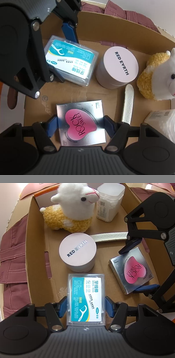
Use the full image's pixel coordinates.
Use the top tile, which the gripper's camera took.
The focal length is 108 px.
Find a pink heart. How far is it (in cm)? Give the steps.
Location: (81, 123)
Edge pixels: (69, 109), (85, 135)
Size in the image = √((85 - 69)² + (135 - 109)²) = 31 px
Actual size ≈ 4.0 cm
Depth = focal length · actual size / size in the image = 108 · 4.0 / 31 = 13.9 cm
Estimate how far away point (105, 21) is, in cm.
14.1
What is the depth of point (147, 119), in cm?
16.7
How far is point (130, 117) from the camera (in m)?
0.161
